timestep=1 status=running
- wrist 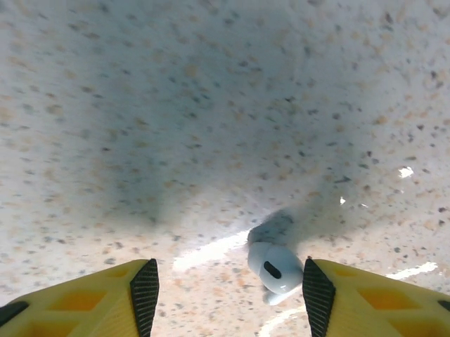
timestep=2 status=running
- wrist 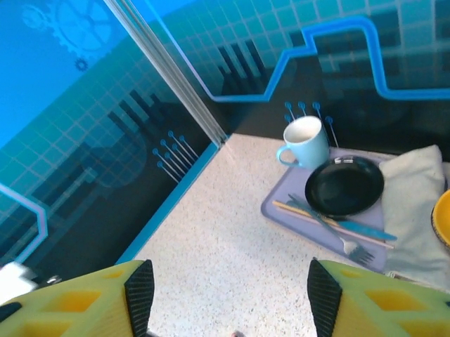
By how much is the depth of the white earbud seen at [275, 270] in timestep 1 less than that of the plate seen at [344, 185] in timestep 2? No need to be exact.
46 cm
